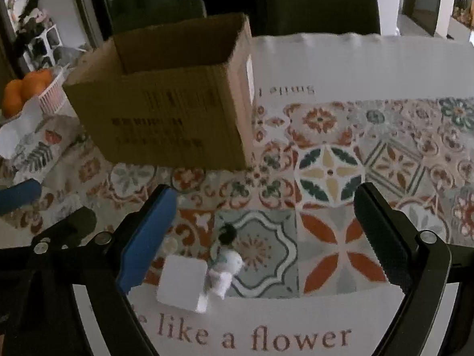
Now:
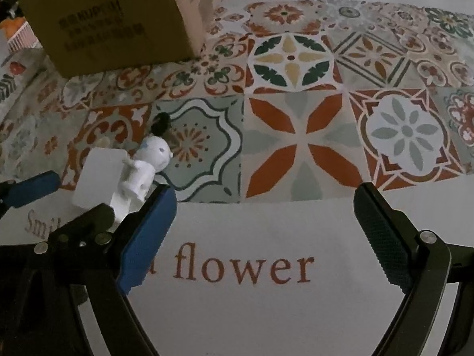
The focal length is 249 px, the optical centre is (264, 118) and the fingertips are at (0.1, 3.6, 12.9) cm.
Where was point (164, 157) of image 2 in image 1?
[239, 267]
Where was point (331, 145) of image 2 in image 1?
[363, 252]
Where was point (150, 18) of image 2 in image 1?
[210, 137]
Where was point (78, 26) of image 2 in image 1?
[133, 128]
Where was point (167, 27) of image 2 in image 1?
[226, 145]
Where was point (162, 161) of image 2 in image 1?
[237, 270]
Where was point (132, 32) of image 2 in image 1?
[190, 143]
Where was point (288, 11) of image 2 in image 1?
[323, 117]
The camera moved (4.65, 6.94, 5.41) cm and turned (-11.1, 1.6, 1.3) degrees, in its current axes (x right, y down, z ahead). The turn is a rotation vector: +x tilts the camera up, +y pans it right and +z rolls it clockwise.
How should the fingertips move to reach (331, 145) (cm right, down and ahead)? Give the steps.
Same point in image 1: (363, 252)
Lens distortion: too large to triangulate
Estimated depth ≈ 18.2 cm
Right of the camera ≈ 5.1 cm
Down from the camera ≈ 2.1 cm
Offset = (right, down, depth) − fingertips = (5.1, 2.1, 18.2) − (0.1, 3.6, 12.9) = (5.0, -1.5, 5.3) cm
Would closing now pinch that exact spot? no
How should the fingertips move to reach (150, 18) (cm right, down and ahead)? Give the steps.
Same point in image 1: (210, 137)
Lens distortion: too large to triangulate
Estimated depth ≈ 21.4 cm
Right of the camera ≈ -11.3 cm
Down from the camera ≈ -9.9 cm
Offset = (right, down, depth) − fingertips = (-11.3, -9.9, 21.4) − (0.1, 3.6, 12.9) = (-11.4, -13.5, 8.5) cm
Would closing now pinch that exact spot? no
